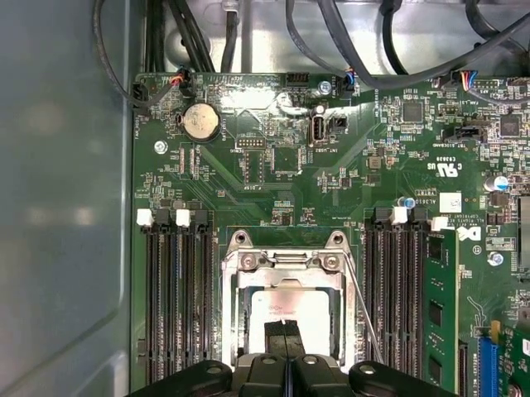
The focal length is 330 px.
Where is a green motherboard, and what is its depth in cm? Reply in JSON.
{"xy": [287, 159], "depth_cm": 19.0}
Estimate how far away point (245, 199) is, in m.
0.189
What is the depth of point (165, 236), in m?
0.184
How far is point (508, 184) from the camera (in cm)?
19.1
